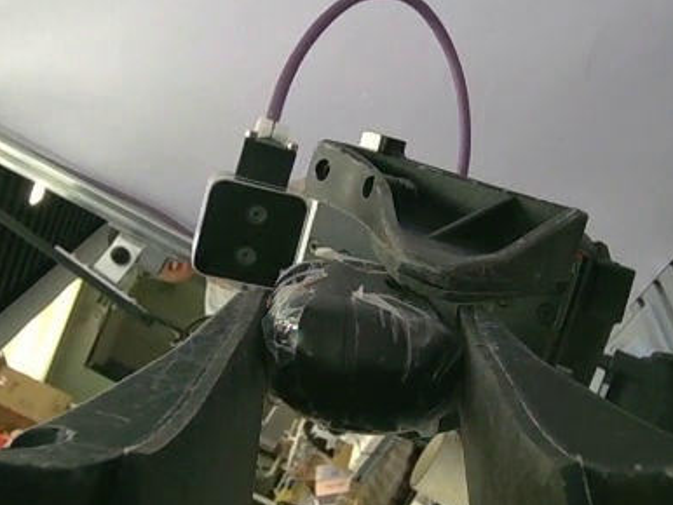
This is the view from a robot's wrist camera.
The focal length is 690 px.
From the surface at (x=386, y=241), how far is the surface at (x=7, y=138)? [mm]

805 millimetres.

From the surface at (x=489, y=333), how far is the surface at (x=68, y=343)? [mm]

5610 millimetres.

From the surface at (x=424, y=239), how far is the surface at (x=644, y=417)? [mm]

365 millimetres.

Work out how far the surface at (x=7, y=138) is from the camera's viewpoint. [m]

0.845 metres.

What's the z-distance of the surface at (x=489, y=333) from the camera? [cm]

12.0 centimetres.

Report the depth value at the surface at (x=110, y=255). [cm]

84.8 centimetres.

